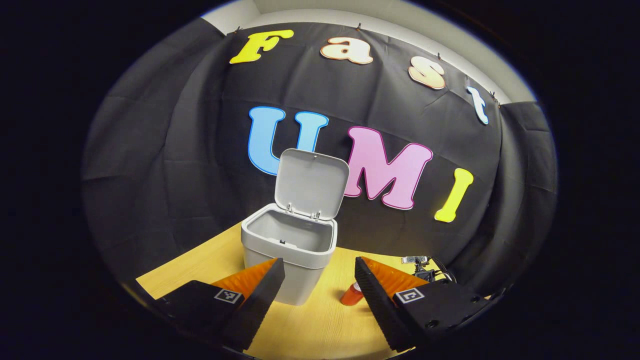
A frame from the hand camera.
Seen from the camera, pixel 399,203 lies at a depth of 61.3 cm.
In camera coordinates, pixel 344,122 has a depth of 55.2 cm.
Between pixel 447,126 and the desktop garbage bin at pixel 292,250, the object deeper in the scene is pixel 447,126.
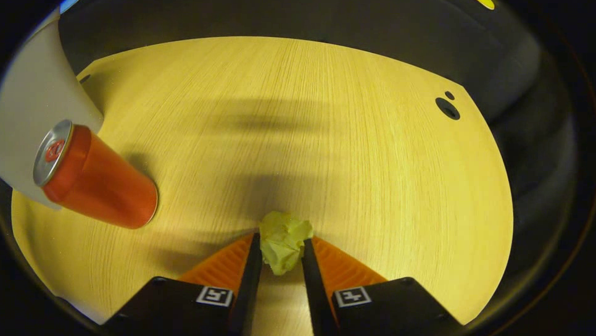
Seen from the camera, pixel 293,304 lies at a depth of 11.6 cm.
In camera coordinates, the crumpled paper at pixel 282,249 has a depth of 11.6 cm.
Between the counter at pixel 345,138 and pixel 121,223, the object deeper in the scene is the counter at pixel 345,138.
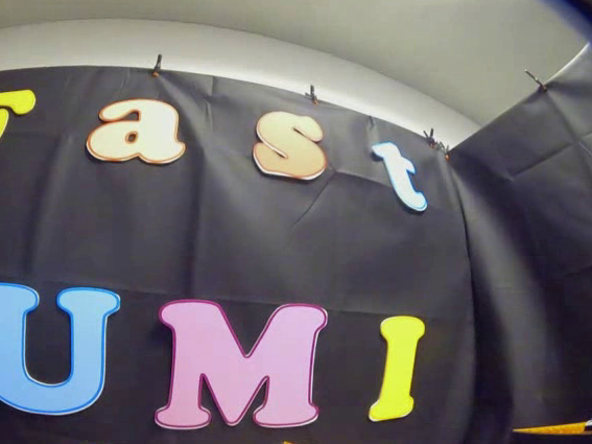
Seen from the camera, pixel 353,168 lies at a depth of 94.5 cm.
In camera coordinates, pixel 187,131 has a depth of 78.9 cm.
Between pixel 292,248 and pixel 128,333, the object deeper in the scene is pixel 292,248.
